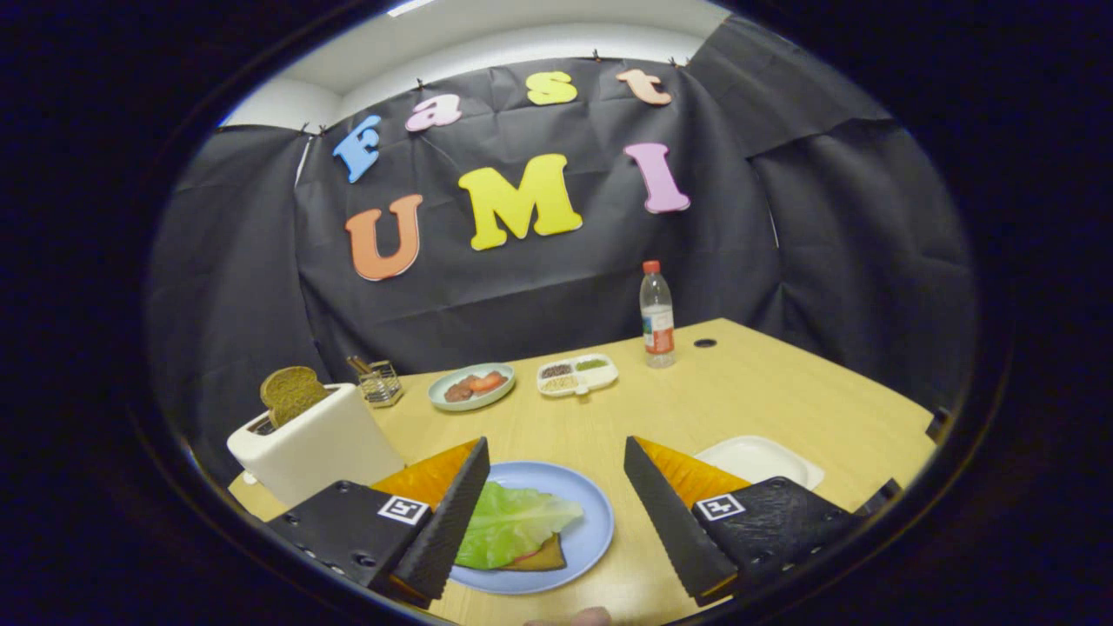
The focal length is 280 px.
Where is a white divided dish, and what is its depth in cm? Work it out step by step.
Pixel: (577, 374)
Endpoints: (536, 385), (616, 367)
Span in pixels = √((616 - 536)² + (385 - 367)²) = 82 px
Actual span ≈ 16.7 cm
Depth = focal length × actual span / span in pixels = 280 × 16.7 / 82 = 57.0 cm
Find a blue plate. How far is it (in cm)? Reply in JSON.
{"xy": [591, 513], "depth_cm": 19.7}
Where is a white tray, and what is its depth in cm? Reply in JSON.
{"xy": [765, 456], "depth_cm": 20.2}
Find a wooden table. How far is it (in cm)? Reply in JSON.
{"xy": [783, 382], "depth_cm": 34.0}
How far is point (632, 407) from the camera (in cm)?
41.7
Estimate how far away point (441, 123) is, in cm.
71.8
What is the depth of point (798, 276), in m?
0.711
